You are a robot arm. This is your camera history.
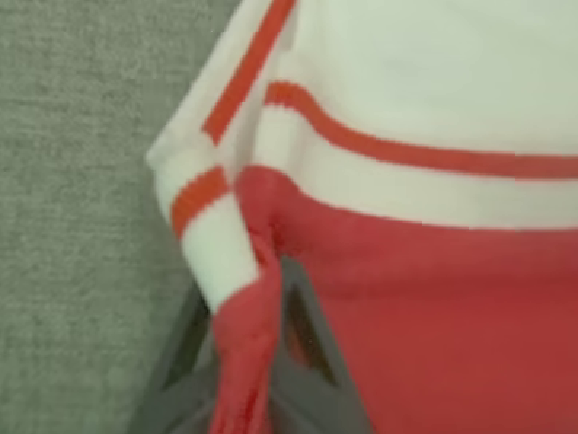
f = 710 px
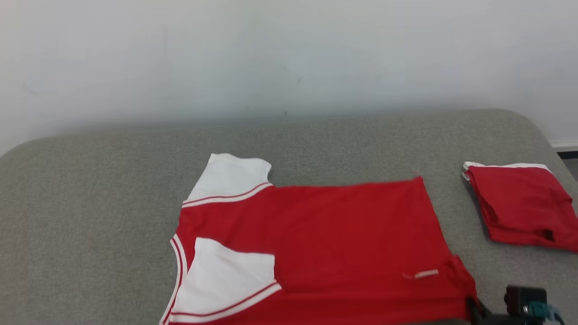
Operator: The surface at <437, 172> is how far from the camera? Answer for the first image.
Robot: approximately 0.129 m
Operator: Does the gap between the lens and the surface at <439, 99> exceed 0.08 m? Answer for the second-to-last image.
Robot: yes
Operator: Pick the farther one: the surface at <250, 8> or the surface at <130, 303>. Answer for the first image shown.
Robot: the surface at <250, 8>
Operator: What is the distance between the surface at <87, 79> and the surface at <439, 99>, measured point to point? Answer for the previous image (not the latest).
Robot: approximately 0.065 m
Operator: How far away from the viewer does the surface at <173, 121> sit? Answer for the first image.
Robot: approximately 0.121 m
